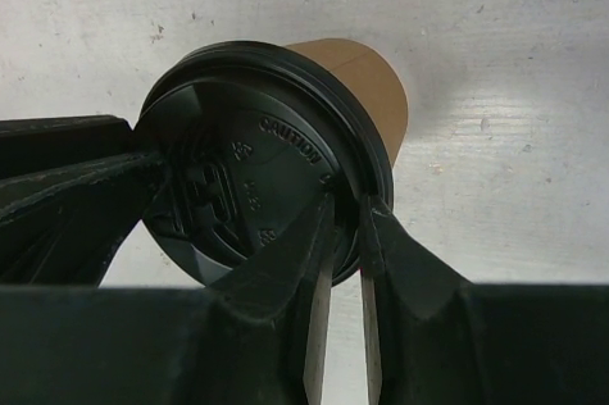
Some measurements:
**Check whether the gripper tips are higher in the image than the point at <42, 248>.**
Yes.

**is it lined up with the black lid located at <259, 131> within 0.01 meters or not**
No.

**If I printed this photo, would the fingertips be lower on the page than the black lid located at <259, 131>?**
Yes.

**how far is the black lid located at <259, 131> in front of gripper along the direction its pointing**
Still 1.4 centimeters.

